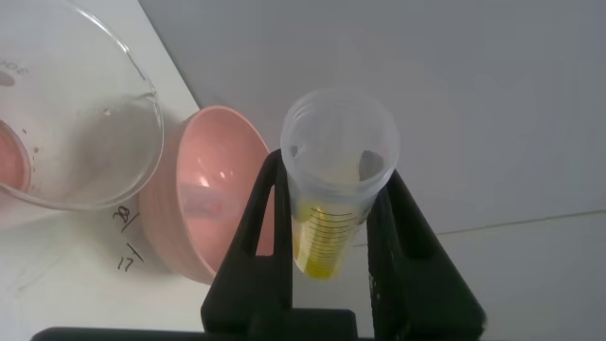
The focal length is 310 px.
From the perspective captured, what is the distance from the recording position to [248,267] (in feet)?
0.25

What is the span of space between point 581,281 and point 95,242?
558 mm

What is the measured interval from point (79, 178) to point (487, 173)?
1.242 ft

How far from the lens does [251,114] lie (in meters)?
0.34

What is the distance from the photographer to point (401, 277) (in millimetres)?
73

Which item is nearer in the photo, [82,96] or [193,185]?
[82,96]

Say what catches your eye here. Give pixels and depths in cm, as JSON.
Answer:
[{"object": "tube", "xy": [326, 236], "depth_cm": 11.4}]

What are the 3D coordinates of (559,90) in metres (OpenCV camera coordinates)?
(0.239, -0.077, 0.281)

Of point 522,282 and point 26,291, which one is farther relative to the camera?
point 522,282

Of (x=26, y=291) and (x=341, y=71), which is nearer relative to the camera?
(x=26, y=291)

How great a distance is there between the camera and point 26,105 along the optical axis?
0.608ft

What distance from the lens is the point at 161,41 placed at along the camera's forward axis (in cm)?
30.7

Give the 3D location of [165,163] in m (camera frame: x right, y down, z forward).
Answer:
(-0.087, -0.007, 0.197)

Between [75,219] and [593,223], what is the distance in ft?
1.67

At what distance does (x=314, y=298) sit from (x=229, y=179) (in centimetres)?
30.9

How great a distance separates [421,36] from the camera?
10.75 inches

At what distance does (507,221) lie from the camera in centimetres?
36.8

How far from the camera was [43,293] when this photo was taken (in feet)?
0.57
